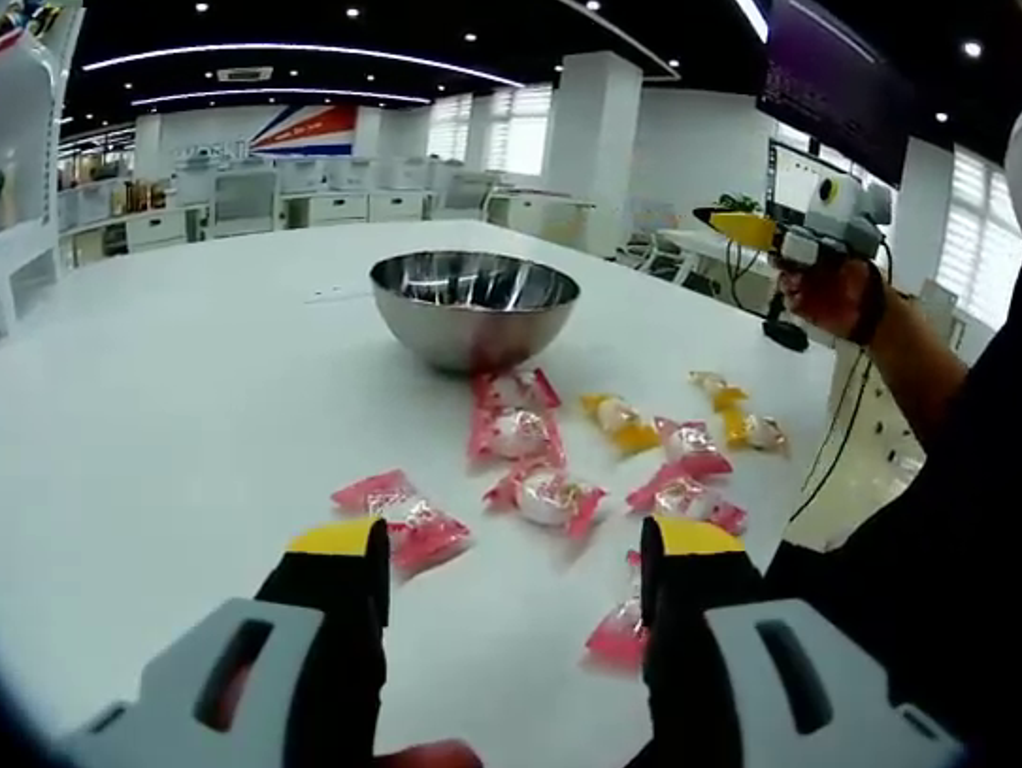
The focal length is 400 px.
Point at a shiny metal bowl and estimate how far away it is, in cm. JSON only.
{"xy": [468, 310], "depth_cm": 28.7}
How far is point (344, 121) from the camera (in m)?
6.233
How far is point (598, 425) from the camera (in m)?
0.324
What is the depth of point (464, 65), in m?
4.622
